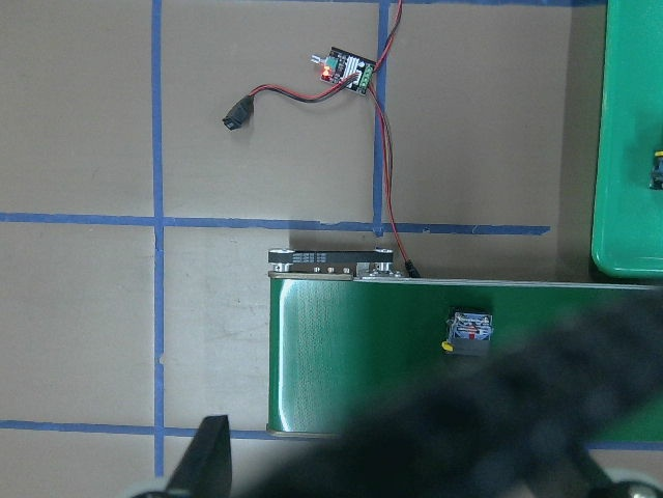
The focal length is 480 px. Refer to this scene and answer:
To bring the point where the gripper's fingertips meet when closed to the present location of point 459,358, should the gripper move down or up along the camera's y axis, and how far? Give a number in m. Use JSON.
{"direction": "down", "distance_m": 0.046}

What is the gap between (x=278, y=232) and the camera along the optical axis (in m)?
0.527

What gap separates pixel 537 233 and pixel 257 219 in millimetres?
305

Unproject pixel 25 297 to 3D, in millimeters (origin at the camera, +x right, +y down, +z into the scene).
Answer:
(-348, 52, 540)

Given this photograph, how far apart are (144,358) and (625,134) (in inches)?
22.76

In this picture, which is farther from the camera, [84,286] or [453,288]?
[84,286]

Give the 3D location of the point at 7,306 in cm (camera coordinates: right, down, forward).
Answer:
(-36.9, 6.3, 54.1)

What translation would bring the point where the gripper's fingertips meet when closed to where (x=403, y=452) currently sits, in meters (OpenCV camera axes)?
(0.013, 0.016, 0.014)

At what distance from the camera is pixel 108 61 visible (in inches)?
20.35

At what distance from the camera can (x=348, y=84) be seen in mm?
506

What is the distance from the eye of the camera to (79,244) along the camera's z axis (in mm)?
533

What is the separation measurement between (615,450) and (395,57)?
19.61 inches

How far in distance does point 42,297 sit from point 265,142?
1.001ft

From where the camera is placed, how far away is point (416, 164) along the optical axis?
0.518 m

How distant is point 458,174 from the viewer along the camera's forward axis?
0.518m

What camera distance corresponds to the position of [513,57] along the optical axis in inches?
19.94

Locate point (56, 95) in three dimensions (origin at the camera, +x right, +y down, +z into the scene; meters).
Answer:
(-0.302, -0.169, 0.521)

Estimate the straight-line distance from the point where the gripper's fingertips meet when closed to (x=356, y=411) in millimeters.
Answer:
323

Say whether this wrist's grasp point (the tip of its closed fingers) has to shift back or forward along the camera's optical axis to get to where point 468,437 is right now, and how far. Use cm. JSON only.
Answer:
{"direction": "forward", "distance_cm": 2.2}

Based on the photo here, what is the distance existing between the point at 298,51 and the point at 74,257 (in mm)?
335

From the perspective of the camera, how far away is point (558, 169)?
515 millimetres

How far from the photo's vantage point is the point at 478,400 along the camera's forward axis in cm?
19.7

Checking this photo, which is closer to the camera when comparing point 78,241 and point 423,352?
point 423,352

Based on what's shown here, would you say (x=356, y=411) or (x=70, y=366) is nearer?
(x=356, y=411)

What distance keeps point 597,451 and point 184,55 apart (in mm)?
630

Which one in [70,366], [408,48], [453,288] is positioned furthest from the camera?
[70,366]

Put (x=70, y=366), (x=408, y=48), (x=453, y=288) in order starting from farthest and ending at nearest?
1. (x=70, y=366)
2. (x=408, y=48)
3. (x=453, y=288)
